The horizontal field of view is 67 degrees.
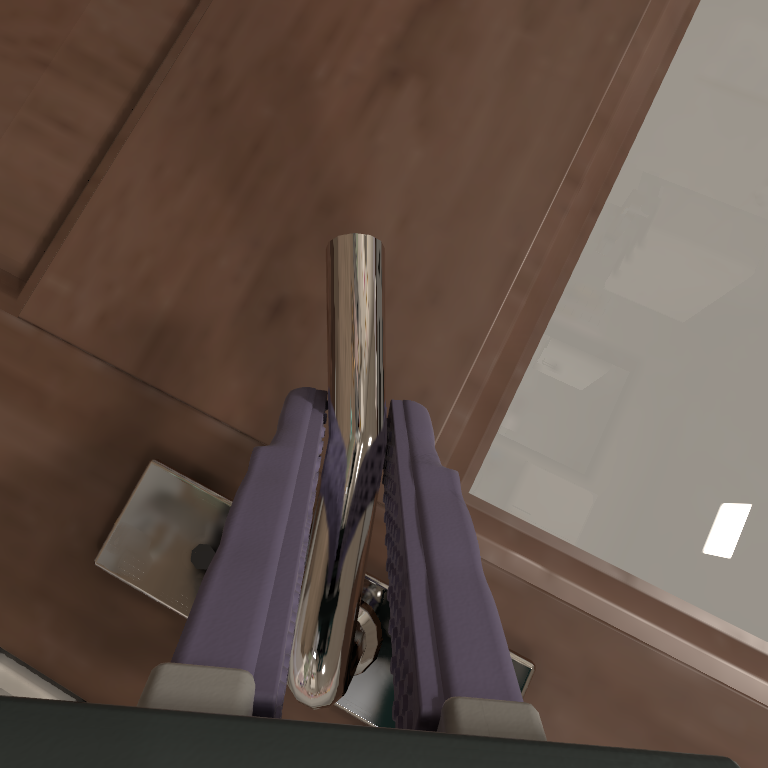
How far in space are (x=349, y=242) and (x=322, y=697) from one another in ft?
0.377

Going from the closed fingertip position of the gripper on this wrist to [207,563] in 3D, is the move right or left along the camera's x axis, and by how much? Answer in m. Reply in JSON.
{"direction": "left", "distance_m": 0.052}

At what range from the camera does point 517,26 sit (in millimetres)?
235

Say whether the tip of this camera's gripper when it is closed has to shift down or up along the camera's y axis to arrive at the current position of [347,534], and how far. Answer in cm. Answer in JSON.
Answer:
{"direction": "down", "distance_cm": 2.6}

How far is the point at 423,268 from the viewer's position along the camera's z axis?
219 millimetres

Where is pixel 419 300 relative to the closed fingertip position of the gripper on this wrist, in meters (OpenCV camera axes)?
(0.021, -0.042, 0.049)

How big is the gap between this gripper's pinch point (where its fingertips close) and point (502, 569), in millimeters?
77

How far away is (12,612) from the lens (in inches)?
8.09

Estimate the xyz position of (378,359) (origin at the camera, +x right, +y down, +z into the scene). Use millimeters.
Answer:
(-1, -6, 151)

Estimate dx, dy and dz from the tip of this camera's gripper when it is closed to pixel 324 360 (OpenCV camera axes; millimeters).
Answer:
(-14, -19, 47)

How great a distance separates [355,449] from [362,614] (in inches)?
2.87

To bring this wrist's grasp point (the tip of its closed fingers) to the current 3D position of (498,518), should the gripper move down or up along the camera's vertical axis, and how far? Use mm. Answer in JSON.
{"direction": "down", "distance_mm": 38}

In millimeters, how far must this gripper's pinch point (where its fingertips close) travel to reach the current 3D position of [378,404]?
22

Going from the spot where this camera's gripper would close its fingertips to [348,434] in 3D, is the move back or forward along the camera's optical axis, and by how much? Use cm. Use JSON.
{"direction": "back", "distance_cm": 2.5}

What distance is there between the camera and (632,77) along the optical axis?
0.755 feet

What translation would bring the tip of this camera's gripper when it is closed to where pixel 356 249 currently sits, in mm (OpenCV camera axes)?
(1, -47, -11)

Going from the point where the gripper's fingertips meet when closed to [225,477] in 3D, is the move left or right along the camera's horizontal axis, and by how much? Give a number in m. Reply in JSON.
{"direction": "left", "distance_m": 0.049}

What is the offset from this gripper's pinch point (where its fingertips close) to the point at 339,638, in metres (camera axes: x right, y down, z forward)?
(-0.002, 0.049, -0.032)

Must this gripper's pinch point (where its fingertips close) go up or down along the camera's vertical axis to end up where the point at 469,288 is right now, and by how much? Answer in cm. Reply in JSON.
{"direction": "up", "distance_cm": 4.6}
